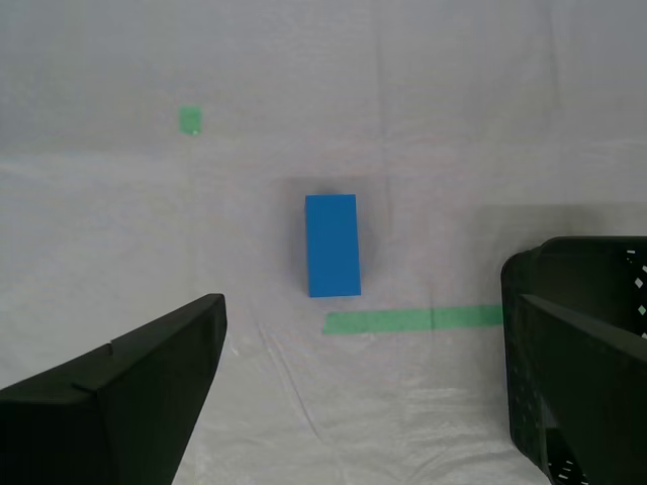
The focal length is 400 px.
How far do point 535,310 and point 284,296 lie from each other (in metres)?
0.260

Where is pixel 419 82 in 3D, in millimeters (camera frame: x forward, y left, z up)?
(369, -82, 153)

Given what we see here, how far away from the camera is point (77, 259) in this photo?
322mm

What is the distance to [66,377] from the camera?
0.061 meters

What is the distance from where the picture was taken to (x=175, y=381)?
0.079m

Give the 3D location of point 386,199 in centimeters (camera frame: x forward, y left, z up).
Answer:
(35.5, -4.9, 4.2)

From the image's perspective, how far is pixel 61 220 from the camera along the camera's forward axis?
1.067 ft

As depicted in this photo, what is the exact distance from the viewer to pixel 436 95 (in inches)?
14.54

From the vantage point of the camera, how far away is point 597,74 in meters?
0.387

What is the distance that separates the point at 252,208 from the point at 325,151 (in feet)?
0.270

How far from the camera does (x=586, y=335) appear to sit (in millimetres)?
79

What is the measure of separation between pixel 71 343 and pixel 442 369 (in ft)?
1.008

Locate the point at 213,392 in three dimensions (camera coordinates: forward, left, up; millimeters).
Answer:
(322, 96, -119)

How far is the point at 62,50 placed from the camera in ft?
1.137

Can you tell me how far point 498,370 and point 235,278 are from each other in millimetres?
243

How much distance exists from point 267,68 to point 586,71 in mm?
311

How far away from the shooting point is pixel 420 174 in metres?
0.360

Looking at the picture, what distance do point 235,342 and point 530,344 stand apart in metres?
0.271
